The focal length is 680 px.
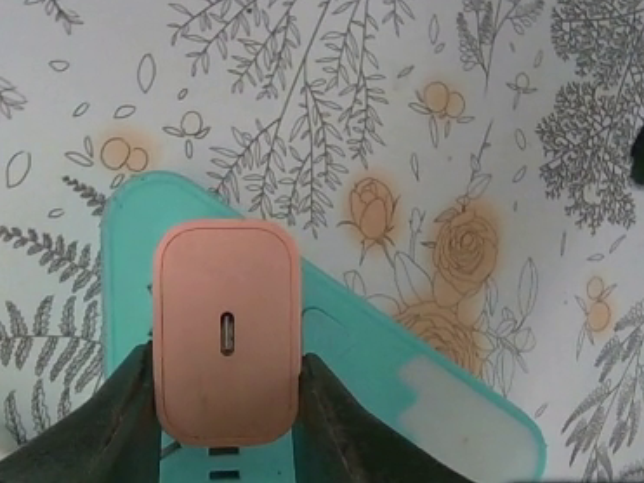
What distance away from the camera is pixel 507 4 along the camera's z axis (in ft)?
0.82

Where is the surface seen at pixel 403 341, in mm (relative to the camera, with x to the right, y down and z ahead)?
(20, 26, 177)

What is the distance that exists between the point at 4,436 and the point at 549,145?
20.6 cm

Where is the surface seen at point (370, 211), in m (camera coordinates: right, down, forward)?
(0.015, -0.010, 0.226)

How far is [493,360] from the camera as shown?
0.25 metres

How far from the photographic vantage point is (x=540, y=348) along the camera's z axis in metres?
0.26

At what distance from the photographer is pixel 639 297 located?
0.28 metres

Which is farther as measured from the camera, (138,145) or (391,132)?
(391,132)

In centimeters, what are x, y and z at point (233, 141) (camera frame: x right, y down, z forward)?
(-2.7, -3.0, 20.4)

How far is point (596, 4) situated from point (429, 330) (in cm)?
13.7

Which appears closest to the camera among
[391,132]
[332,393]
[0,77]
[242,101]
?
[332,393]

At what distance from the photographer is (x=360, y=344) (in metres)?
0.17

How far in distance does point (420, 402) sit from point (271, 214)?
0.07 metres

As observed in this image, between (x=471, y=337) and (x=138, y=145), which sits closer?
(x=138, y=145)

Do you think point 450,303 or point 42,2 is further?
point 450,303

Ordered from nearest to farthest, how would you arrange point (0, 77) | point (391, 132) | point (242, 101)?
point (0, 77)
point (242, 101)
point (391, 132)

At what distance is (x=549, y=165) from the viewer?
0.26m

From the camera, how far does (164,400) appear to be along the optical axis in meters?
0.12

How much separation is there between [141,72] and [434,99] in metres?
0.10

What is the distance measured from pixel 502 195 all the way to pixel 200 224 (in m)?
0.15

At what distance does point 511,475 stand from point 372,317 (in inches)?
2.32

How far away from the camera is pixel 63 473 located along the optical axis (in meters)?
0.08

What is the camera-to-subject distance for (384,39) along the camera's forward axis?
228 millimetres
